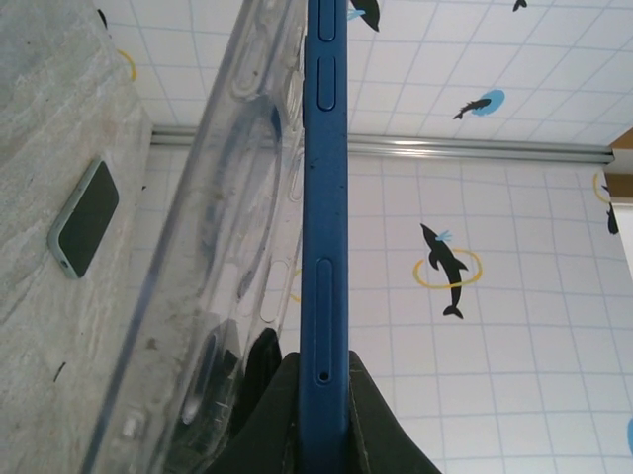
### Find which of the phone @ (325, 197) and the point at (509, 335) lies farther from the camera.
The point at (509, 335)

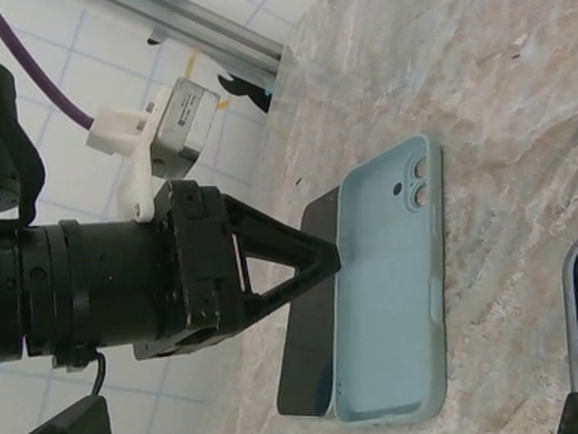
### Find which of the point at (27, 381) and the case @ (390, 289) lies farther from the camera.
The point at (27, 381)

